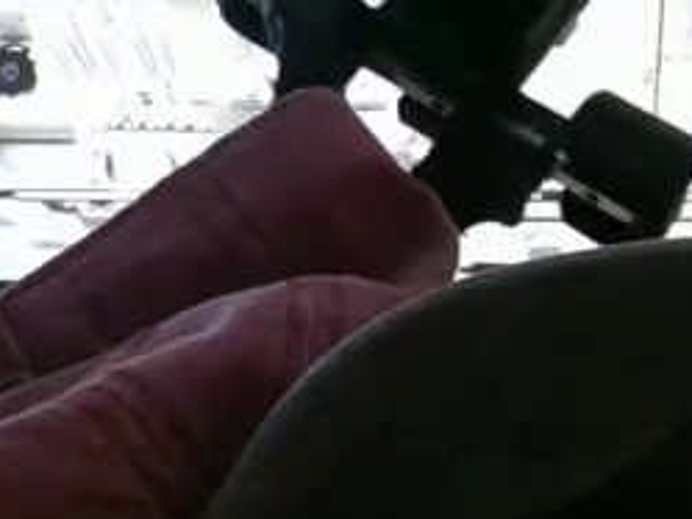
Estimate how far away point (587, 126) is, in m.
0.264
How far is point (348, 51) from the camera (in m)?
0.314
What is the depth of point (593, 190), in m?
0.288
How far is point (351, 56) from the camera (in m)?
0.318
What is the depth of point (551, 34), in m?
0.304
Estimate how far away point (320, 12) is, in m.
0.303
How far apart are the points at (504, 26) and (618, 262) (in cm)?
8.8
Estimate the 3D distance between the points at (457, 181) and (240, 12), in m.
0.132
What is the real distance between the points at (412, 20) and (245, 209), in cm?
9.0
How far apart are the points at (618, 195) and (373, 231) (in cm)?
7.7
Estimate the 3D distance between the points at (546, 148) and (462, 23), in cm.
4.8
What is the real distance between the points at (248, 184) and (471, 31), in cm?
8.7
